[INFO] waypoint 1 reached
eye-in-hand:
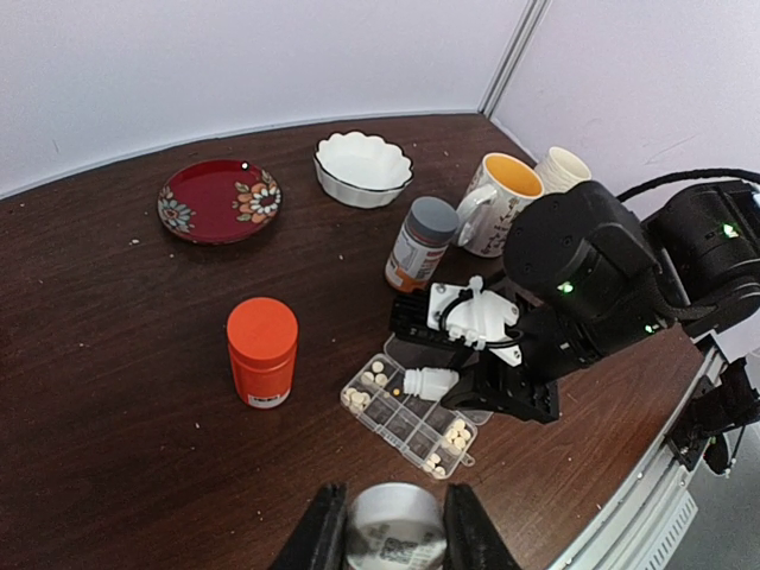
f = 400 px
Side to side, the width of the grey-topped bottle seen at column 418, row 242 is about 51 millimetres.
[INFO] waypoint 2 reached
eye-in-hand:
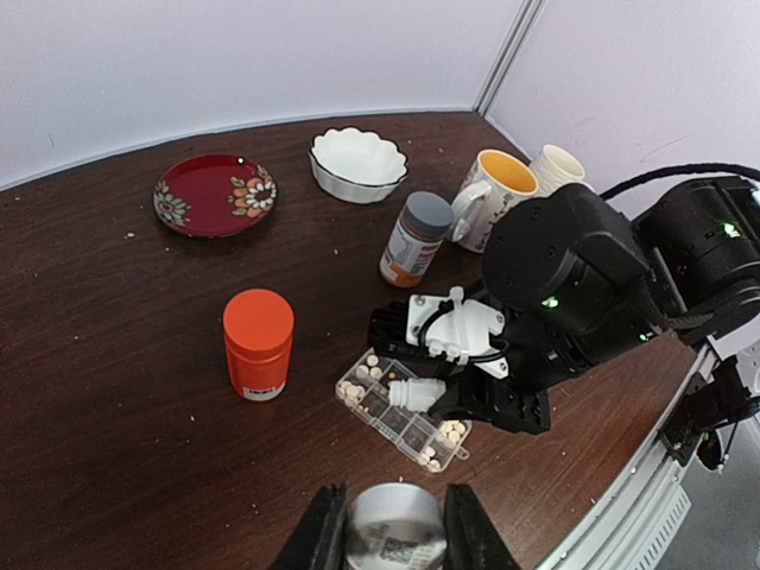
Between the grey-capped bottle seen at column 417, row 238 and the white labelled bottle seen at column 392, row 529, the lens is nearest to the white labelled bottle.
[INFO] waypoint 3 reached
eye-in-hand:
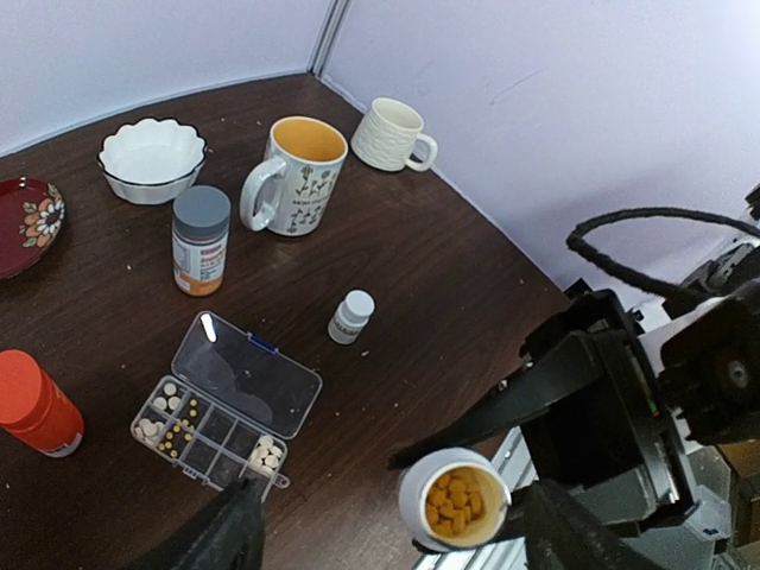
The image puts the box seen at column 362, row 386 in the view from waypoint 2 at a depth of 380 millimetres.
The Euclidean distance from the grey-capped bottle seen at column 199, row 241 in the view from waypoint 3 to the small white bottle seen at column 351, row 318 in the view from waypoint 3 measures 160 millimetres.
